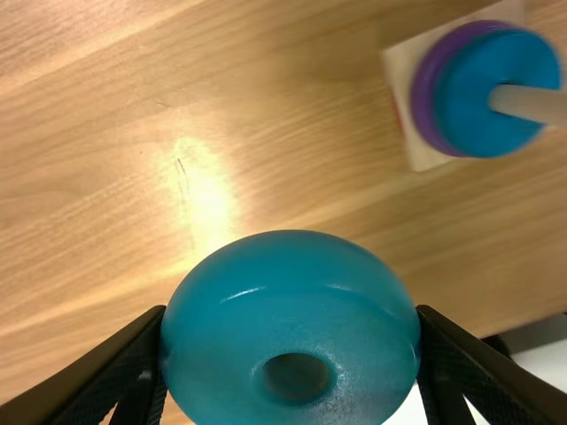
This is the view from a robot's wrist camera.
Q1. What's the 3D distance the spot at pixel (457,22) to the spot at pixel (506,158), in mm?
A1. 111

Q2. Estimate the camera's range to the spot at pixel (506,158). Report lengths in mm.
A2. 259

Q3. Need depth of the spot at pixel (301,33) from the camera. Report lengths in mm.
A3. 219

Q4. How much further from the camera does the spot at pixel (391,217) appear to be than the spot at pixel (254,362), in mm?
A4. 198

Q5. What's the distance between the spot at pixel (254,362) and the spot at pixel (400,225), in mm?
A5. 225

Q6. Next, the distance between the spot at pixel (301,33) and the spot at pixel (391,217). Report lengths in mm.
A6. 149

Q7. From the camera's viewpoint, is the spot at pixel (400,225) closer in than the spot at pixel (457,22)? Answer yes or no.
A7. no

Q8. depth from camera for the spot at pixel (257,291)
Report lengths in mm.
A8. 72

